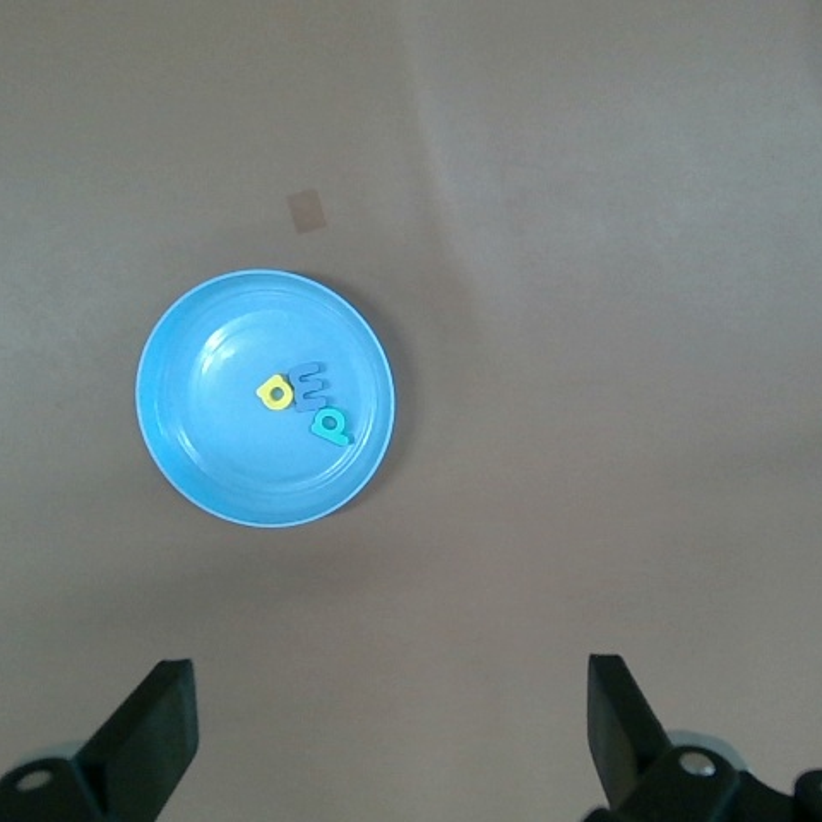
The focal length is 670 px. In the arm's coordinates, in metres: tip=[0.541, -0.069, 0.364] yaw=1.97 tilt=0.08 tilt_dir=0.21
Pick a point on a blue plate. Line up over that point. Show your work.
Blue plate: pixel (250, 463)
Where the gripper would land: (430, 418)
Error right in the image ≈ -0.145 m
Error up in the image ≈ -0.032 m
Image right, in the arm's axes = (cos(yaw), sin(yaw)) = (cos(1.97), sin(1.97)) = (-0.389, 0.921)
Image up, in the arm's axes = (-sin(yaw), cos(yaw)) = (-0.921, -0.389)
Move = error right * image right + error up * image up = -0.145 * (-0.389, 0.921) + (-0.032) * (-0.921, -0.389) = (0.086, -0.121) m
New position = tip + move = (0.541, -0.069) + (0.086, -0.121) = (0.627, -0.190) m
Distance to move = sqrt(0.086^2 + (-0.121)^2) = 0.148 m
Lined up to begin with (within 0.02 m)? 0.148 >= 0.02, so no
